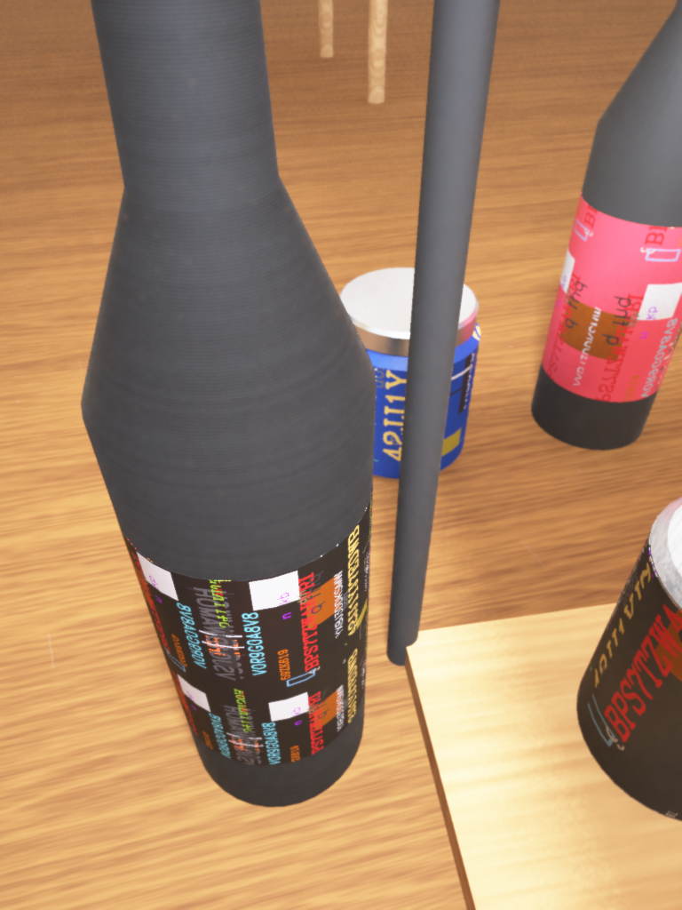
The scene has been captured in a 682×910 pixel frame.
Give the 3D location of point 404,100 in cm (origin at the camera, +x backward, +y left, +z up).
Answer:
(-109.4, -10.7, 59.6)

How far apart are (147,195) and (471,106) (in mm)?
79

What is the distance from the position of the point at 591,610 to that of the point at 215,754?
188mm

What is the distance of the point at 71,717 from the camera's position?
11.62 inches

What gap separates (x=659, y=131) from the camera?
30.8 centimetres

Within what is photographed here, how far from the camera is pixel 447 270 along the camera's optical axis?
0.583ft

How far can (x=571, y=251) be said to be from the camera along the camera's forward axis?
37.7 cm

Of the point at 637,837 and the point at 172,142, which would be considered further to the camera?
the point at 637,837

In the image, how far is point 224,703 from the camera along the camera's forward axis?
21.1 centimetres

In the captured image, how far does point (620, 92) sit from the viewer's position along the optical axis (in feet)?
1.072

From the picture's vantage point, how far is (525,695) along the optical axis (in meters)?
0.284

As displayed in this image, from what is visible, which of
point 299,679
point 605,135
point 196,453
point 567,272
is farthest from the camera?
point 567,272

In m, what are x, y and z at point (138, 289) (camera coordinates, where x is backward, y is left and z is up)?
(-0.133, 0.041, 0.034)

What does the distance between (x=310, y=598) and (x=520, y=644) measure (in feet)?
0.527

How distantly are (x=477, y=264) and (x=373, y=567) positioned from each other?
38.9 centimetres

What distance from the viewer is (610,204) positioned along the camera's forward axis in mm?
338

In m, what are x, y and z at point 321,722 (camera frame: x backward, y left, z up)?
(-0.231, 0.007, -0.095)

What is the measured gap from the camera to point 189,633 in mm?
187

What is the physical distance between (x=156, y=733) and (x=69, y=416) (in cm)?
25.3

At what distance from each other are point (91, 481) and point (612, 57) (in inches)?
56.78

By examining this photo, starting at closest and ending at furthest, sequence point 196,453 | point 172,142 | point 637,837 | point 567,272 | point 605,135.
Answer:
point 172,142 < point 196,453 < point 637,837 < point 605,135 < point 567,272

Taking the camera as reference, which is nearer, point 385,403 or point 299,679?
point 299,679
